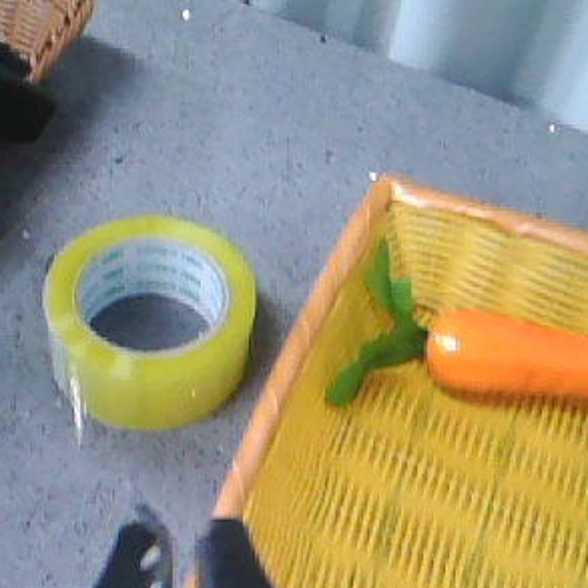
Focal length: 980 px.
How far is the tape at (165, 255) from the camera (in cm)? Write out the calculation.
Physical size ~ 11.8 cm
Edges: (145, 215), (155, 428)
Apparent size = sqrt((155 - 145)**2 + (428 - 215)**2) = 213 px
Distance from the camera = focal length * physical size / apparent size = 980 * 11.8 / 213 = 54.3 cm
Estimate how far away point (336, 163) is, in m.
0.638
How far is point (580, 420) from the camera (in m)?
0.509
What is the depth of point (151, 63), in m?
0.696
